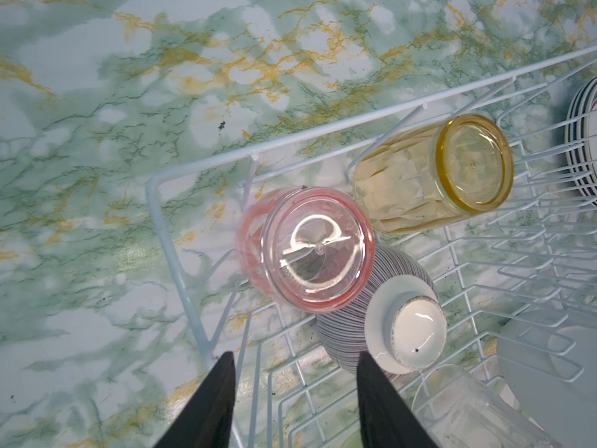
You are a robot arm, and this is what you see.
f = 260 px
Input: Which side of the plate @ column 594, row 412 would you tap to send it toward the middle of the picture, right or left?
Options: left | right
Output: right
Input: In normalised coordinates running from -1 at the left edge to +1 at the right edge, is the plate @ column 594, row 412's horizontal coordinate negative or positive?
Options: negative | positive
Output: positive
